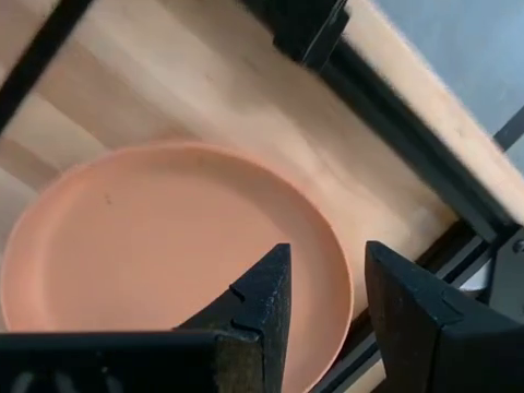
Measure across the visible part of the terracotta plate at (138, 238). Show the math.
Physical size ≈ 18.4 cm
Opposite edges: (21, 218), (351, 292)
Size in the image = √((351 − 21)² + (292 − 218)²) = 338 px
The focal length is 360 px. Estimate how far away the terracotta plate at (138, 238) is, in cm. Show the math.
Distance from the camera = focal length × physical size / size in the image = 360 × 18.4 / 338 = 19.6 cm
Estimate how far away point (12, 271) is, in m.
0.196
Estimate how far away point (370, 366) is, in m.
0.225
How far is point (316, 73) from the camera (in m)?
0.180
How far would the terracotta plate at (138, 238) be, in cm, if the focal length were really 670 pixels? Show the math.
Distance from the camera = focal length × physical size / size in the image = 670 × 18.4 / 338 = 36.5 cm
